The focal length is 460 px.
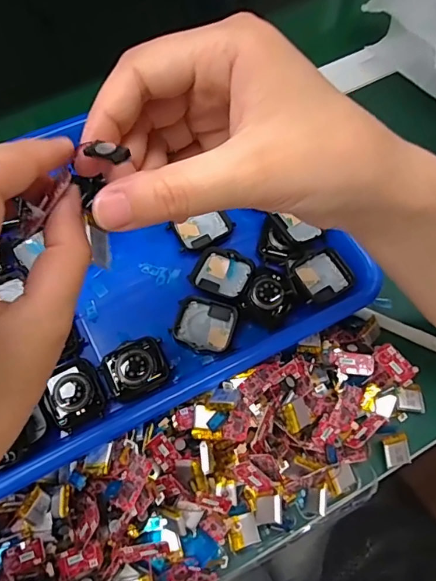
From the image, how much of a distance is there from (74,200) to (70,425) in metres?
0.186

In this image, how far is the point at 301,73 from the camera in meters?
0.165

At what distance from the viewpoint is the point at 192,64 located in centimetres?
16.3

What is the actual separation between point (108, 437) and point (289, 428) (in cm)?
11.3

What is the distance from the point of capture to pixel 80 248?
0.166 metres

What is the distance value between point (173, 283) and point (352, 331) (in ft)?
0.457

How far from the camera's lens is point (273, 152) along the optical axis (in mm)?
159

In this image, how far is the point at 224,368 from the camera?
0.317 m

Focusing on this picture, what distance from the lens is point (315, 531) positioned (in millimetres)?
456

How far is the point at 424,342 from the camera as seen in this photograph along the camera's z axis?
35.1 centimetres

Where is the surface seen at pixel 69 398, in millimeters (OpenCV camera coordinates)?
(-99, 72, 307)

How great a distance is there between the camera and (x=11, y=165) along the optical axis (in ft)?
0.445

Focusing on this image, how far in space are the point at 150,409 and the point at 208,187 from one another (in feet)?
0.627

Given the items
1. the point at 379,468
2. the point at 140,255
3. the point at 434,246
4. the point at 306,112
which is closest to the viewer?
the point at 306,112

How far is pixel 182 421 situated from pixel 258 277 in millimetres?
115

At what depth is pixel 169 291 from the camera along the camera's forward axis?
34.4cm

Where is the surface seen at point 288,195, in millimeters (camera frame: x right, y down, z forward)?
(25, -34, 167)

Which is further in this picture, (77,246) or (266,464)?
(266,464)

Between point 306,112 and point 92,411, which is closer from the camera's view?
point 306,112

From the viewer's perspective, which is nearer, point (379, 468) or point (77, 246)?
point (77, 246)

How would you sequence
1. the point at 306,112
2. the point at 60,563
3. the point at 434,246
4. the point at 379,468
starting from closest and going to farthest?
the point at 306,112
the point at 434,246
the point at 60,563
the point at 379,468

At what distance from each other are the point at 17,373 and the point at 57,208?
0.058 meters

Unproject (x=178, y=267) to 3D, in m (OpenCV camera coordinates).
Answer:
(-0.030, -0.017, 0.349)
